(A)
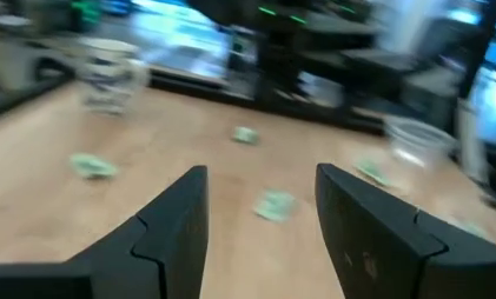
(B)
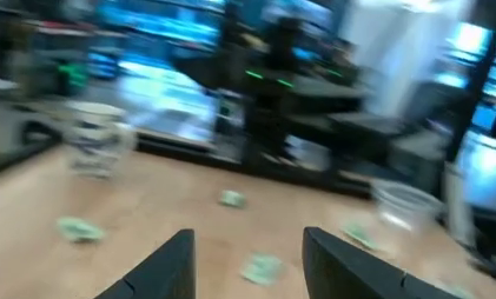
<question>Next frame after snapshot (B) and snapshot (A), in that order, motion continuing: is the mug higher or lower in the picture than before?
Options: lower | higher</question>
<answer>higher</answer>
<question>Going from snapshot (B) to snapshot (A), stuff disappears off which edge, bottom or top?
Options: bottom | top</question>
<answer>top</answer>
